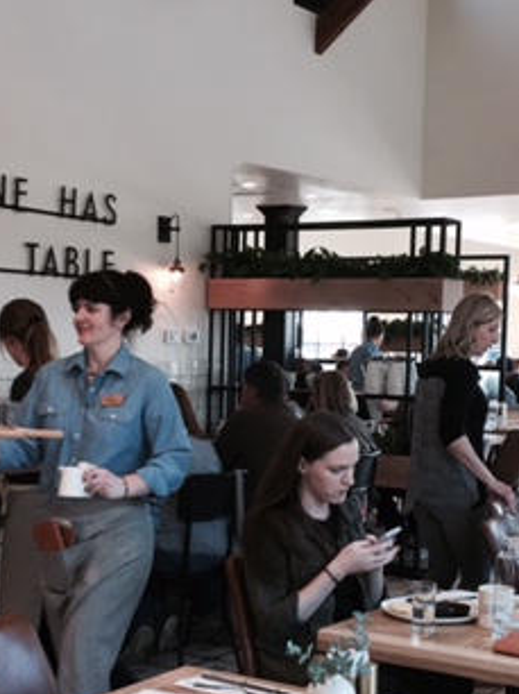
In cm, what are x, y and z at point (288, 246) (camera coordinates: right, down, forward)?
(26, -90, 1086)

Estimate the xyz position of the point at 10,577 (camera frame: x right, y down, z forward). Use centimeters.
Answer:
(-89, 82, 429)

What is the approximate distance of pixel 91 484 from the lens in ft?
11.9

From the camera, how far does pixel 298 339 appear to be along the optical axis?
9955 mm

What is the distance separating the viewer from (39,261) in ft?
25.0

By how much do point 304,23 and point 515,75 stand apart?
212cm

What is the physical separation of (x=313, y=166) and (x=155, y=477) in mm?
6725

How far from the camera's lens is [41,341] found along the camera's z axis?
518 cm

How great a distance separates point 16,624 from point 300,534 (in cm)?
88

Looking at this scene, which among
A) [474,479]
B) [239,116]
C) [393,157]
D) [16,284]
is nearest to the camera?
[474,479]

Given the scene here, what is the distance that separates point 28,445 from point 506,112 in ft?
26.3

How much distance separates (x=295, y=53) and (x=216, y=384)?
2.84 m

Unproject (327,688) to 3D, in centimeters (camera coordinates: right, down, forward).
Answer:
(14, 70, 245)

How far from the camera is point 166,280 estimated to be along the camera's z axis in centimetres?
879

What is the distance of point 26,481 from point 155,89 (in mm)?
4088

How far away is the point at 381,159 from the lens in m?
11.0

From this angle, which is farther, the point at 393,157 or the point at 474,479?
the point at 393,157

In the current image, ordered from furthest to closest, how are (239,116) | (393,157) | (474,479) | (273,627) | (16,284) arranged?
(393,157)
(239,116)
(16,284)
(474,479)
(273,627)

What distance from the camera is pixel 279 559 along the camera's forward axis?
3.30m

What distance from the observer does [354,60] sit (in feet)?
34.8

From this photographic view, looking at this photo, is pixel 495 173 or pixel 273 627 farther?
pixel 495 173

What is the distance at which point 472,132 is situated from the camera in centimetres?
1137
